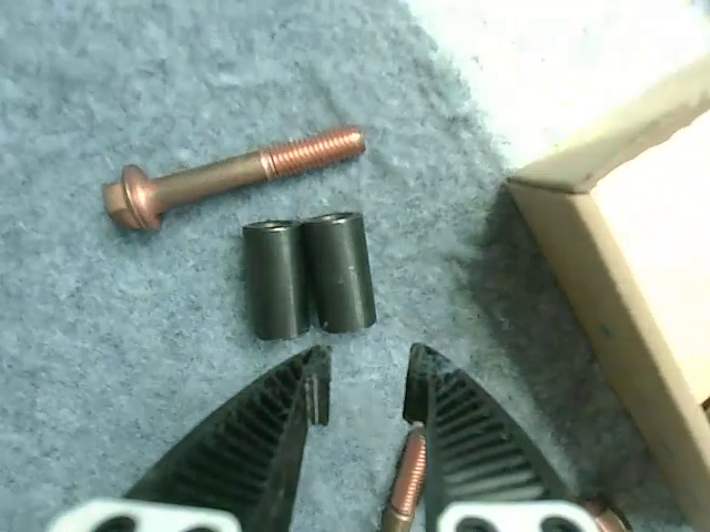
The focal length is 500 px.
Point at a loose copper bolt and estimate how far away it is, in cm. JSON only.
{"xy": [234, 176], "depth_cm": 14.5}
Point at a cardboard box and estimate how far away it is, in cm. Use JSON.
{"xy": [599, 278], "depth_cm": 12.2}
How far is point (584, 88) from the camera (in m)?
0.15
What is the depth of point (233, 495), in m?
0.08
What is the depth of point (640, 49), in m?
0.15
